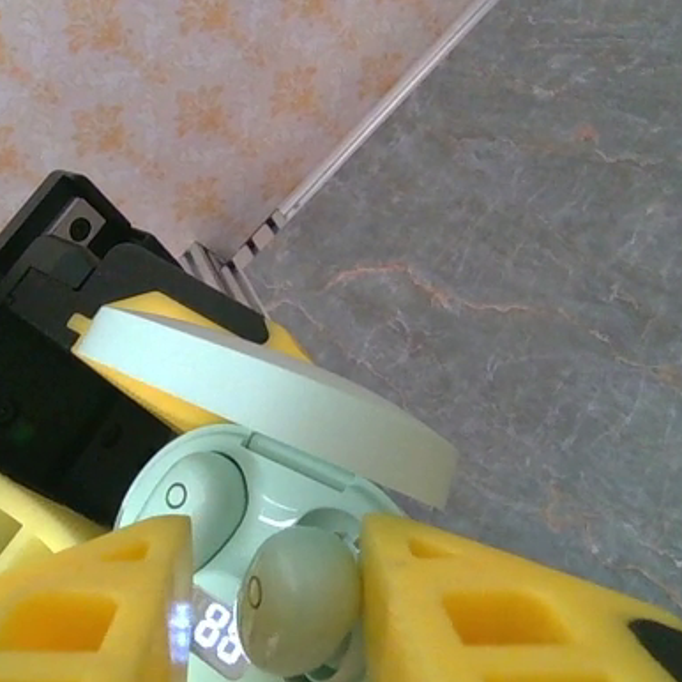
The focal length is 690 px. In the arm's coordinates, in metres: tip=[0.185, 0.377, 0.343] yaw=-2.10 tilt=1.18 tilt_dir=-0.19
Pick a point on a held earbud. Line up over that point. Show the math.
Held earbud: at (297, 598)
Spot straight below the gripper: (280, 547)
Error right in the image ~ 0.005 m
Error up in the image ~ -0.007 m
Image right, in the arm's axes = (cos(yaw), sin(yaw)) = (cos(-2.10), sin(-2.10)) = (-0.505, -0.863)
Image up, in the arm's axes = (-sin(yaw), cos(yaw)) = (0.863, -0.505)
Move = error right * image right + error up * image up = 0.005 * (-0.505, -0.863) + (-0.007) * (0.863, -0.505) = (-0.009, -0.001) m
New position = tip + move = (0.185, 0.377) + (-0.009, -0.001) = (0.176, 0.376) m
Distance to move = sqrt((-0.009)**2 + (-0.001)**2) = 0.009 m
Lined up before the move (within 0.02 m)? 0.009 < 0.02, so yes
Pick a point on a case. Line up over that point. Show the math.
Case: at (306, 479)
Spot straight below the gripper: (280, 547)
Error right in the image ~ -0.001 m
Error up in the image ~ 0.012 m
Image right, in the arm's axes = (cos(yaw), sin(yaw)) = (cos(-2.10), sin(-2.10)) = (-0.505, -0.863)
Image up, in the arm's axes = (-sin(yaw), cos(yaw)) = (0.863, -0.505)
Move = error right * image right + error up * image up = -0.001 * (-0.505, -0.863) + 0.012 * (0.863, -0.505) = (0.011, -0.005) m
New position = tip + move = (0.185, 0.377) + (0.011, -0.005) = (0.196, 0.372) m
Distance to move = sqrt(0.011**2 + (-0.005)**2) = 0.012 m
Lined up before the move (within 0.02 m)? 0.012 < 0.02, so yes
